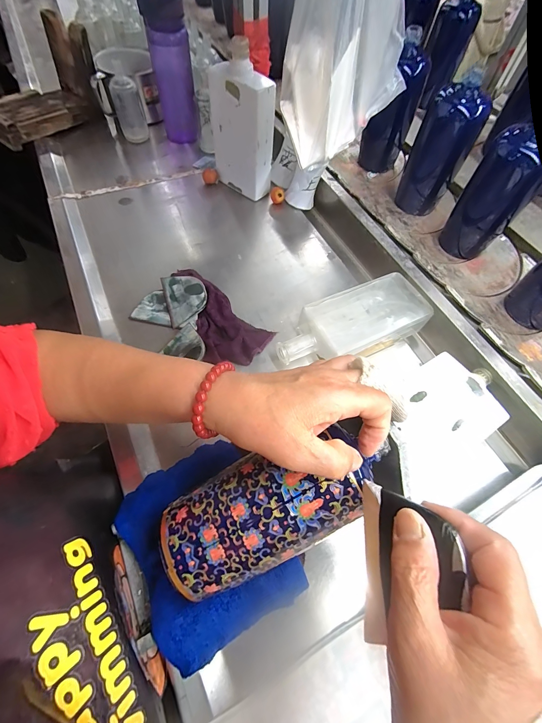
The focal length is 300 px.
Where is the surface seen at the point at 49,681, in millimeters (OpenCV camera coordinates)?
(-124, 179, 168)

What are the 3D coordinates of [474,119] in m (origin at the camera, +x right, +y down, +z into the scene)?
(0.293, -0.348, 0.433)

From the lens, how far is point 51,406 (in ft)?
0.829

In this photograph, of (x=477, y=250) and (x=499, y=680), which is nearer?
(x=499, y=680)

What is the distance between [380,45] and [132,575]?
2.118ft

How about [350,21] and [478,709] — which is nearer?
[478,709]

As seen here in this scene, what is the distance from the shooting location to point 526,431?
1.242 feet

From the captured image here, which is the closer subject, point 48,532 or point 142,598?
point 48,532

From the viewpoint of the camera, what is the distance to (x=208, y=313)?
432mm

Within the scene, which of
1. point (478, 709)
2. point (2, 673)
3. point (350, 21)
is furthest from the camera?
point (350, 21)

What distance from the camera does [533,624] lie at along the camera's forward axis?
0.132 m

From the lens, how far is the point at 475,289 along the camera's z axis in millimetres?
476

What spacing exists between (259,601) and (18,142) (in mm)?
874

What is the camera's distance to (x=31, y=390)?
0.234 m

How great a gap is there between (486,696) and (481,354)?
0.379 metres

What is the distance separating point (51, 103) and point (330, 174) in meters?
0.617

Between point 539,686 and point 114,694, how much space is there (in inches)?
9.12

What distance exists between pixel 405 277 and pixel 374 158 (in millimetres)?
312

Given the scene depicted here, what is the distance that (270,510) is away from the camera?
0.212 meters

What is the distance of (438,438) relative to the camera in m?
0.332

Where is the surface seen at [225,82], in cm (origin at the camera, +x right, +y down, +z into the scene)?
(-7.0, -43.0, 46.4)

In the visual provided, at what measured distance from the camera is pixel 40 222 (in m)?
1.039

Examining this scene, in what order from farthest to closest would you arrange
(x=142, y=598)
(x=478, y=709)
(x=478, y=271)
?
(x=478, y=271) → (x=142, y=598) → (x=478, y=709)
